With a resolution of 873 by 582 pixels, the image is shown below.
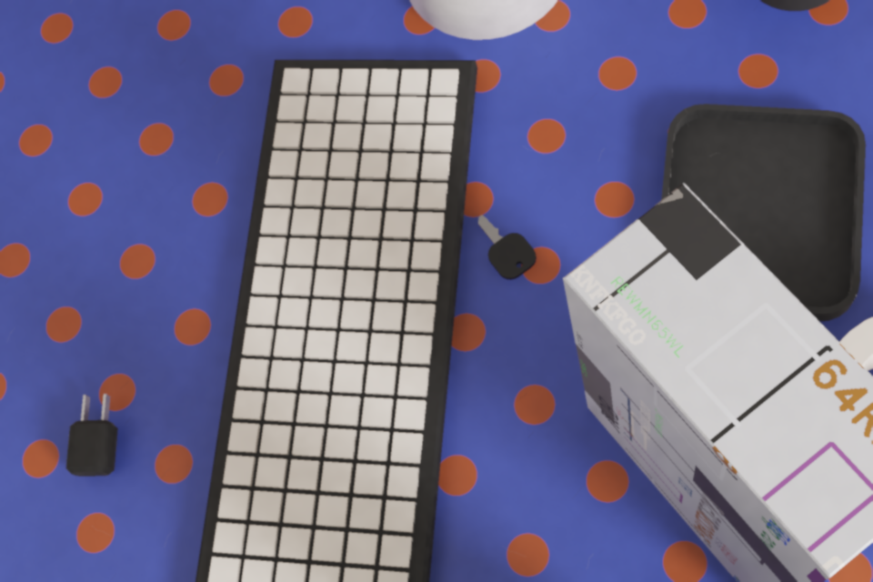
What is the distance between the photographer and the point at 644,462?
0.642 metres

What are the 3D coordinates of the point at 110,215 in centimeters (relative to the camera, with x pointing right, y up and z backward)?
(-20.7, 4.8, -77.9)

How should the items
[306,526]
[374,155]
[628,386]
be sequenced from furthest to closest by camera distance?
[374,155] → [306,526] → [628,386]

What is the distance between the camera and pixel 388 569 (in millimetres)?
664

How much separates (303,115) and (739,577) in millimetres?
374

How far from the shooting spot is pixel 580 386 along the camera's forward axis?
0.694 metres

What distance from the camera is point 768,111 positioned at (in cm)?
71.4

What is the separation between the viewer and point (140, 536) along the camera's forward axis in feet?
2.320

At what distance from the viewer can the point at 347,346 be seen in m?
0.706

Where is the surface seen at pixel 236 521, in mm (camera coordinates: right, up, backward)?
(-112, -129, -686)

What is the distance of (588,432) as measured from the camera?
2.247 ft

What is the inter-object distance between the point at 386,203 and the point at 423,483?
6.73 inches

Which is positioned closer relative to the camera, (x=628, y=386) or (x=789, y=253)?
(x=628, y=386)

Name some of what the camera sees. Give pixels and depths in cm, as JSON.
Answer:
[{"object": "box", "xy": [727, 394], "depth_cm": 45.8}, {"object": "tray", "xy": [780, 191], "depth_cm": 70.9}]

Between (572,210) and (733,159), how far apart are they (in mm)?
98

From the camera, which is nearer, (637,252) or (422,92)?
(637,252)

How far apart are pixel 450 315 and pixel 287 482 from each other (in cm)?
13.2

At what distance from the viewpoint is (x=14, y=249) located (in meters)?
0.782
